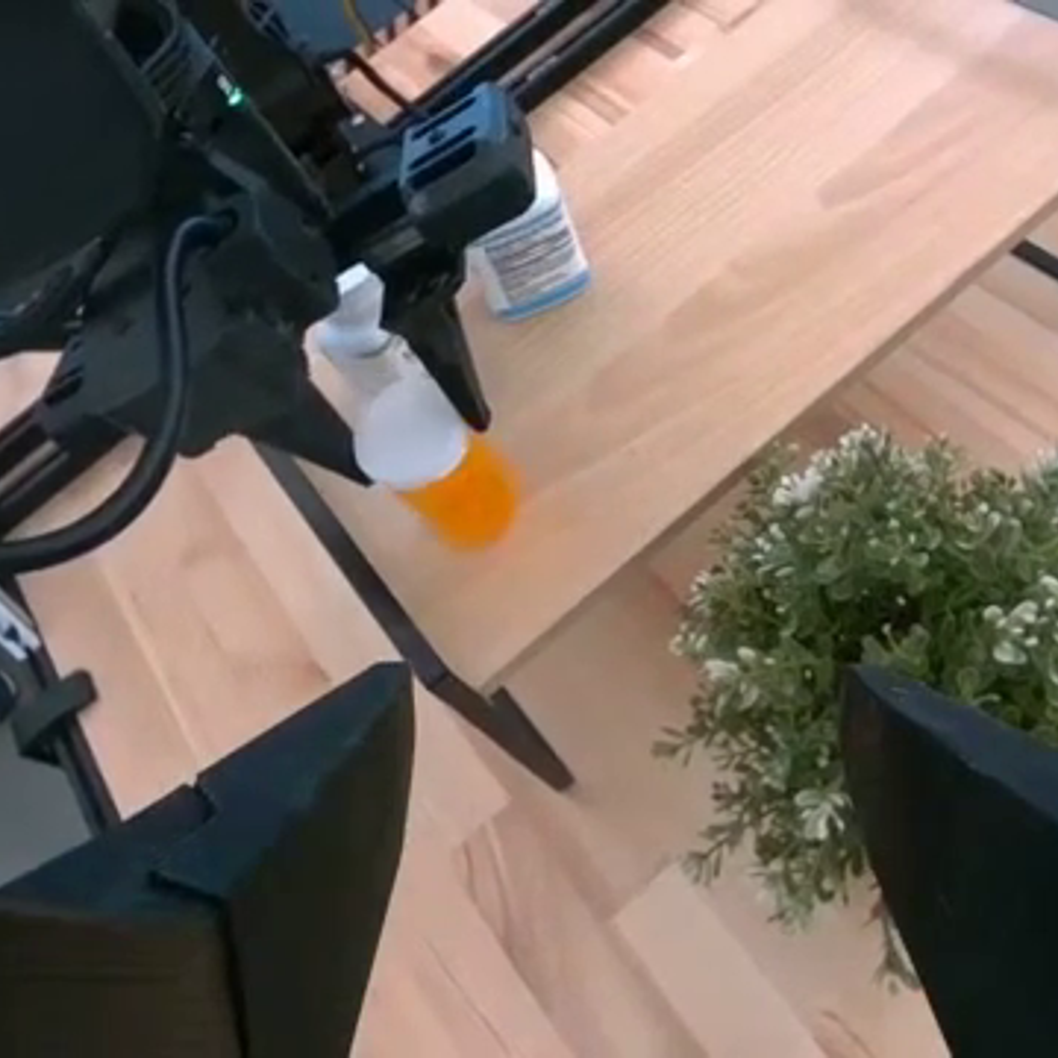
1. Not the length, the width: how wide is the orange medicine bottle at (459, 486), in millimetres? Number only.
36
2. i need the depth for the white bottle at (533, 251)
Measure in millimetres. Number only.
423
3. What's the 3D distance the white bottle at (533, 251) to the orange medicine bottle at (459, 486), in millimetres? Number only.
122
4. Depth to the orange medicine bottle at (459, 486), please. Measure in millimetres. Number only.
370
